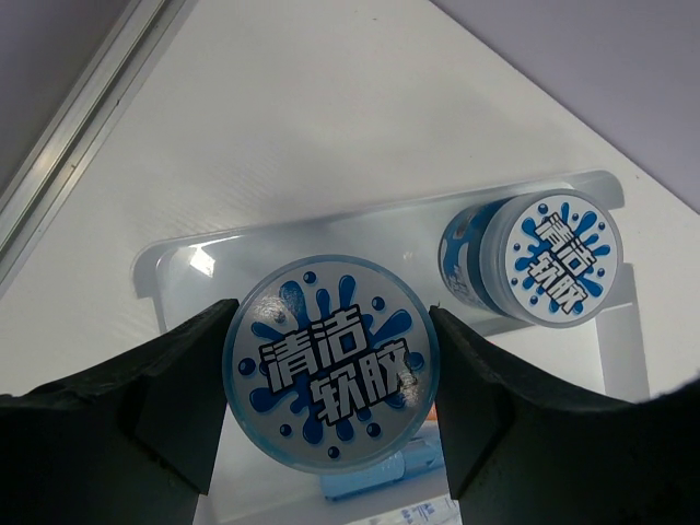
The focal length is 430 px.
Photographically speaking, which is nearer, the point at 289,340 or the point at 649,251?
the point at 289,340

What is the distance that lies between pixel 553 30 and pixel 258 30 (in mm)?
157

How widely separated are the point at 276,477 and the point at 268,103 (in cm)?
21.0

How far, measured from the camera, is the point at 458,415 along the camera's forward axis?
10.2 centimetres

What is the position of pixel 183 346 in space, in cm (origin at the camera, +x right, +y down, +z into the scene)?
(-3.9, 1.9, 10.1)

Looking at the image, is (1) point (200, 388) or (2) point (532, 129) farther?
(2) point (532, 129)

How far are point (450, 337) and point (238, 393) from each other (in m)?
0.06

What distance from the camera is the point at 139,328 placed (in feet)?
0.75

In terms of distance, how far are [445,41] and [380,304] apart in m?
0.20

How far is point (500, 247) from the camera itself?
0.19 m

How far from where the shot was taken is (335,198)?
0.24m

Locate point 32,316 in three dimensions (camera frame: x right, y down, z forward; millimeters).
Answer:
(-165, 26, 220)

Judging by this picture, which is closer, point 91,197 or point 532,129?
point 91,197

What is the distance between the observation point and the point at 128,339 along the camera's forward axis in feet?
0.75

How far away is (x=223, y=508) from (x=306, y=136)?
0.21 m

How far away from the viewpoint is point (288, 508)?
0.24 m

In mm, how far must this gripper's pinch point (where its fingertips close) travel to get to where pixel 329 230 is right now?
101

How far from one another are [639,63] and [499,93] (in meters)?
0.07

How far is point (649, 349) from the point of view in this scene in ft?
0.95

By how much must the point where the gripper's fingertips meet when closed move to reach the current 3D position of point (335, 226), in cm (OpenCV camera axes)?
(-0.2, -3.9, 9.4)

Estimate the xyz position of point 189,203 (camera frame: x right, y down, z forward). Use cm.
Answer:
(-8.6, -3.4, 23.1)

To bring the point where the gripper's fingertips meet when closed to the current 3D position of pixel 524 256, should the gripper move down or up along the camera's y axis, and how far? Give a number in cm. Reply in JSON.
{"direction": "up", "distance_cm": 2.1}

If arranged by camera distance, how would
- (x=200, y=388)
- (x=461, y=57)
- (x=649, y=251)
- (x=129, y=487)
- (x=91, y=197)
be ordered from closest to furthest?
1. (x=129, y=487)
2. (x=200, y=388)
3. (x=91, y=197)
4. (x=461, y=57)
5. (x=649, y=251)

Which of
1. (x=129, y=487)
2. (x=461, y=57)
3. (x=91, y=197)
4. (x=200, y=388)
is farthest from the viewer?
(x=461, y=57)

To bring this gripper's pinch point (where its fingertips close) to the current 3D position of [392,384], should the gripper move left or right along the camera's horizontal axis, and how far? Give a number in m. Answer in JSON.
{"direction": "right", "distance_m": 0.018}

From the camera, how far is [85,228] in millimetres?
223

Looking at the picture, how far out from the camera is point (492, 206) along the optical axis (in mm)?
218
